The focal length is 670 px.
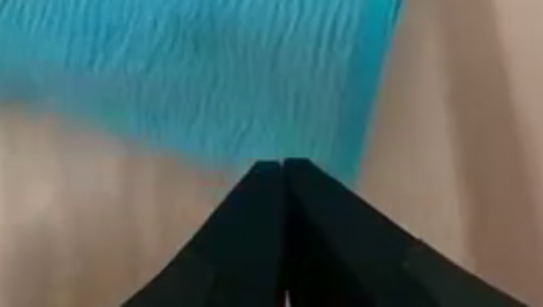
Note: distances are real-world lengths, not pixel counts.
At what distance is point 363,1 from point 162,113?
45 mm

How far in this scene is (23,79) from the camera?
12.8 cm

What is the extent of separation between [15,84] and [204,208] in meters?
0.044

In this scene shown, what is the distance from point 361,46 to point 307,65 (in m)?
0.011

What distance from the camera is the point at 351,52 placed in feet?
0.426

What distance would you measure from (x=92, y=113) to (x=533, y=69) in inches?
3.47

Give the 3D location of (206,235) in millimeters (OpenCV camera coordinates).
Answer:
(-8, 9, 78)

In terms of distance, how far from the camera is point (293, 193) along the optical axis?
0.303 feet

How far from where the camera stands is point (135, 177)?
0.427ft

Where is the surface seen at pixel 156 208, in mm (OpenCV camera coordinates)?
(-23, 10, 130)

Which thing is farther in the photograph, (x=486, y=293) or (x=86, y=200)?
(x=86, y=200)

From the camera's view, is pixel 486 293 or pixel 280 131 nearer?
pixel 486 293

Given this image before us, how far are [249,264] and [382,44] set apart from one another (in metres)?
0.073

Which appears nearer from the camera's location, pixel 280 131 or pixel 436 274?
pixel 436 274

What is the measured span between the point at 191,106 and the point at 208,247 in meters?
0.057

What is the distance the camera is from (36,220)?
0.130 meters

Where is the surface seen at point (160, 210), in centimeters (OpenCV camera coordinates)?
(-2.2, 1.1, 13.0)

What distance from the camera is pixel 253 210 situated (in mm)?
86

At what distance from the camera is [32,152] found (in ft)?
0.426

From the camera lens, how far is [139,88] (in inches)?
5.02

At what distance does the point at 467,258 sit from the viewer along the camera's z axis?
13.4 cm
